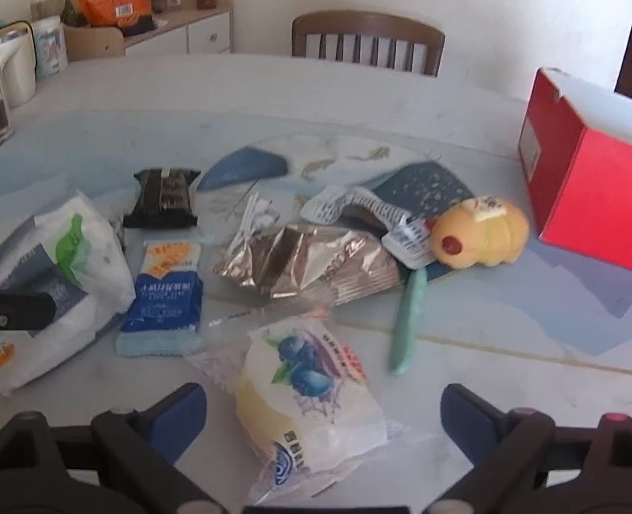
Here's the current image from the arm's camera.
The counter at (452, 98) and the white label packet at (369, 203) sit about 381 millimetres from each other.
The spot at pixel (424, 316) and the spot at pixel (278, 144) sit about 251 millimetres from each other.
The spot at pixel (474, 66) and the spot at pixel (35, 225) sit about 1311 millimetres from each other.
